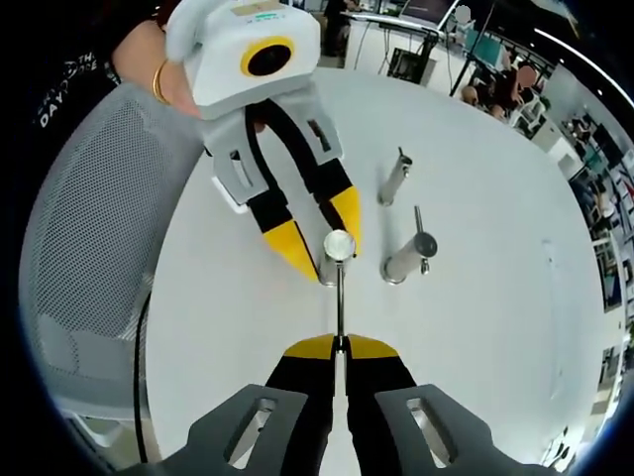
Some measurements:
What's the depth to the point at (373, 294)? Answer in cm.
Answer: It's about 17.8 cm away.
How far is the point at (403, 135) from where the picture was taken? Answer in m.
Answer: Close to 0.280 m.
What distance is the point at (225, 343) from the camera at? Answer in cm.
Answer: Roughly 14.7 cm from the viewpoint.
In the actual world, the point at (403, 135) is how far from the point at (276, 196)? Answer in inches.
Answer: Roughly 10.1 in.
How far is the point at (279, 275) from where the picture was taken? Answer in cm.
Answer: It's 17.7 cm away.
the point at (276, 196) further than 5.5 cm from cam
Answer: yep
